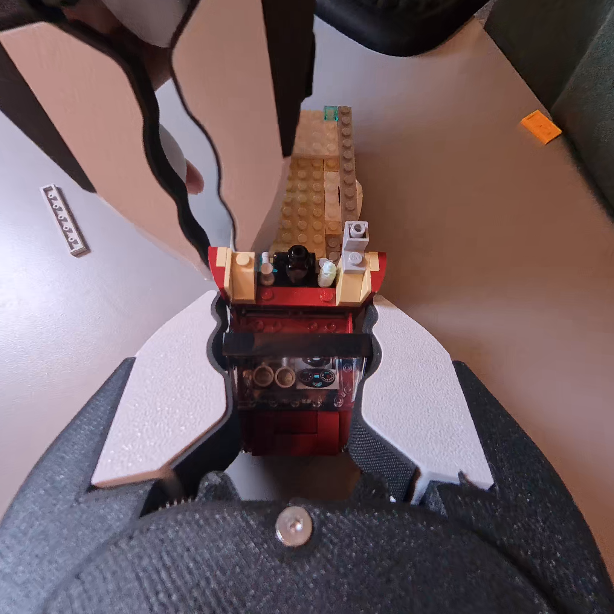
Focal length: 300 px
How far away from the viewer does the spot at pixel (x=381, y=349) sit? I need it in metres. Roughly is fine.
0.10 metres.
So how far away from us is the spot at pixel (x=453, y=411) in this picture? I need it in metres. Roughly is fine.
It's about 0.08 metres away.
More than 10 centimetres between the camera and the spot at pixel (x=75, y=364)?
yes
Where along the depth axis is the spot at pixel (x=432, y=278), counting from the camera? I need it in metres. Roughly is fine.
I'd say 0.18 metres.
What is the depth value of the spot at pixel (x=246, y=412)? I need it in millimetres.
Its depth is about 111 millimetres.
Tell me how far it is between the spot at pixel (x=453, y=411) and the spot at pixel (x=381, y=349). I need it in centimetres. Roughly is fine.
Around 3 centimetres, point to point.
